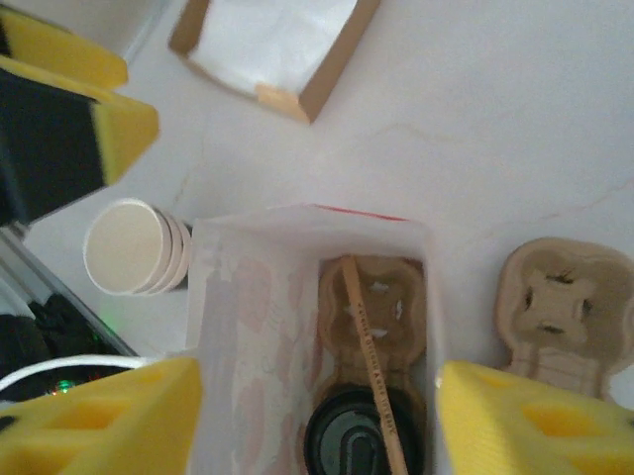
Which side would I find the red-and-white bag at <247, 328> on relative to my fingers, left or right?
The answer is left.
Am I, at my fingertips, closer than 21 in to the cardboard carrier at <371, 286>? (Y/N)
Y
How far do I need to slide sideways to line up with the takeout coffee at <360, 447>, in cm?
I'd say 3.0 cm right.
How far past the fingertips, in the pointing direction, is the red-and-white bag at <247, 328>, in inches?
About 4.8 in, forward only.
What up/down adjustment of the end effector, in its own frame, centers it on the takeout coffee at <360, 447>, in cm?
In the gripper's own frame, the vertical correction needed to align with the takeout coffee at <360, 447> is 18.7 cm down.
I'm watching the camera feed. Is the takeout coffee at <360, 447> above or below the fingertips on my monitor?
The takeout coffee at <360, 447> appears below the fingertips in the picture.
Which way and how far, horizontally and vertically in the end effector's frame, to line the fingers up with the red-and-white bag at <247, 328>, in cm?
It's 4.5 cm left and 8.8 cm down.
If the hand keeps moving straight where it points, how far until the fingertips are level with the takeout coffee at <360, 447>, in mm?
111 mm.
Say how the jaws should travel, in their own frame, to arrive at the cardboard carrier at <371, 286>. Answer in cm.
Move 5.7 cm right, 16.2 cm down and 28.1 cm forward.
